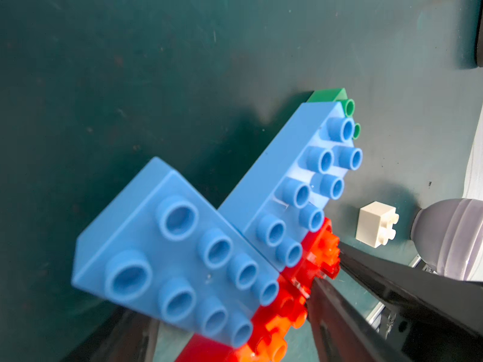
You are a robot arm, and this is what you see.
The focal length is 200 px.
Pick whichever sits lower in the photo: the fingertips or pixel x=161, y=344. pixel x=161, y=344
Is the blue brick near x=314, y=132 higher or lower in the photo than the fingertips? higher
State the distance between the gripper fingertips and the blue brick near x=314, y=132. 76 mm
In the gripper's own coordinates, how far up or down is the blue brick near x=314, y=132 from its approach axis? up: 65 mm
